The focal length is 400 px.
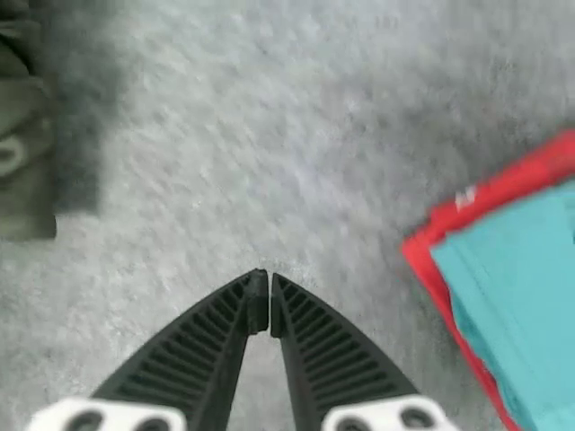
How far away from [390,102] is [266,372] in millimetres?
171

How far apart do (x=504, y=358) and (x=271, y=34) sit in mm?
194

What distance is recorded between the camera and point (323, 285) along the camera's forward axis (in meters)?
0.236

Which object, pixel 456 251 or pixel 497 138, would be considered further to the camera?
pixel 497 138

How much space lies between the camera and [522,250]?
185 mm

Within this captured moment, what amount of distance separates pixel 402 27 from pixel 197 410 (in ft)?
0.690

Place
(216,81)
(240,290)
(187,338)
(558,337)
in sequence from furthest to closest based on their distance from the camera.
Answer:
1. (216,81)
2. (558,337)
3. (240,290)
4. (187,338)

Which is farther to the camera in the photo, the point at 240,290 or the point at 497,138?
the point at 497,138

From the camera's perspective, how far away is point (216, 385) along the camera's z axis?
8.6 centimetres

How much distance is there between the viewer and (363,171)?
0.227 metres

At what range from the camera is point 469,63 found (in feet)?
0.726

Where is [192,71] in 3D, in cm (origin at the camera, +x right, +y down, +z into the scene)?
(-5.5, -7.7, 21.7)

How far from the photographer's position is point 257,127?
0.222 meters

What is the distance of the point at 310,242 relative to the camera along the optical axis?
23.2 cm

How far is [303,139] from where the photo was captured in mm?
224

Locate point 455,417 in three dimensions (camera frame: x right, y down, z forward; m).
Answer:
(0.097, 0.124, 0.250)

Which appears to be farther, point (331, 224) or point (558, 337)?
point (331, 224)

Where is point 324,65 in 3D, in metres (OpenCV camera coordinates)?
(0.015, -0.081, 0.219)

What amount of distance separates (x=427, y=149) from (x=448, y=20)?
69mm

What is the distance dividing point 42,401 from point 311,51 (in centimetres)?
25.3

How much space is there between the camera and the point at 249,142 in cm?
22.3

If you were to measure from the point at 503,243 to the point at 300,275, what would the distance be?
0.350 feet

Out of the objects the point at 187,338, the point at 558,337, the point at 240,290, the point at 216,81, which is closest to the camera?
the point at 187,338
